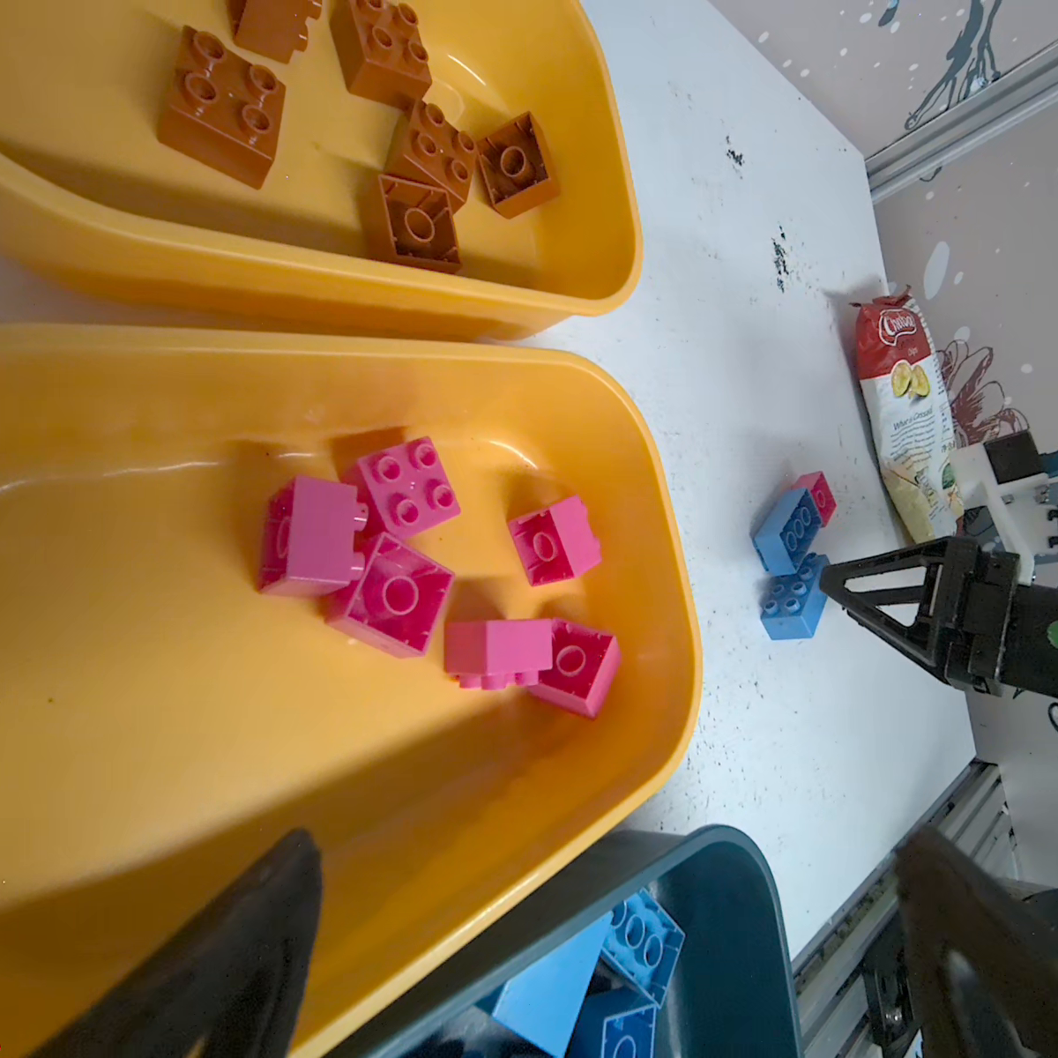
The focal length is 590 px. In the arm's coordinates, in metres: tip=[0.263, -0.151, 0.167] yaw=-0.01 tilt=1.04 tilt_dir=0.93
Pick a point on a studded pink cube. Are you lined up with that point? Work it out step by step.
Studded pink cube: at (391, 604)
Going straight down, the gripper lands at: (288, 783)
Gap right in the picture ≈ 0.020 m
Gap up in the picture ≈ 0.056 m
Picture right, in the arm's axes = (cos(yaw), sin(yaw)) = (cos(-0.01), sin(-0.01)) = (1.000, -0.010)
Picture up, in the arm's axes = (-sin(yaw), cos(yaw)) = (0.010, 1.000)
Move = gap right · picture right + gap up · picture up = 0.020 · (1.000, -0.010) + 0.056 · (0.010, 1.000) = (0.021, 0.056) m
Target = tip + move = (0.263, -0.151) + (0.021, 0.056) = (0.284, -0.095) m
Length of the move = √(0.021² + 0.056²) = 0.060 m
Lined up (within 0.02 m)? 0.060 ≥ 0.02, so no
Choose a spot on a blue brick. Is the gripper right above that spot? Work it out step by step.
Blue brick: at (790, 526)
Going straight down, the gripper lands at: (288, 783)
Gap right in the picture ≈ 0.312 m
Gap up in the picture ≈ 0.141 m
Picture right, in the arm's axes = (cos(yaw), sin(yaw)) = (cos(-0.01), sin(-0.01)) = (1.000, -0.010)
Picture up, in the arm's axes = (-sin(yaw), cos(yaw)) = (0.010, 1.000)
Move = gap right · picture right + gap up · picture up = 0.312 · (1.000, -0.010) + 0.141 · (0.010, 1.000) = (0.313, 0.138) m
Target = tip + move = (0.263, -0.151) + (0.313, 0.138) = (0.576, -0.013) m
Length of the move = √(0.313² + 0.138²) = 0.342 m
Lined up (within 0.02 m)? 0.342 ≥ 0.02, so no
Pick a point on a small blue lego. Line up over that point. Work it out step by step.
Small blue lego: at (643, 942)
Going straight down, the gripper lands at: (288, 783)
Gap right in the picture ≈ 0.162 m
Gap up in the picture ≈ -0.075 m
Picture right, in the arm's axes = (cos(yaw), sin(yaw)) = (cos(-0.01), sin(-0.01)) = (1.000, -0.010)
Picture up, in the arm's axes = (-sin(yaw), cos(yaw)) = (0.010, 1.000)
Move = gap right · picture right + gap up · picture up = 0.162 · (1.000, -0.010) + (-0.075) · (0.010, 1.000) = (0.161, -0.077) m
Target = tip + move = (0.263, -0.151) + (0.161, -0.077) = (0.424, -0.228) m
Length of the move = √(0.161² + (-0.077)²) = 0.178 m
Lined up before moving (within 0.02 m)? 0.178 ≥ 0.02, so no
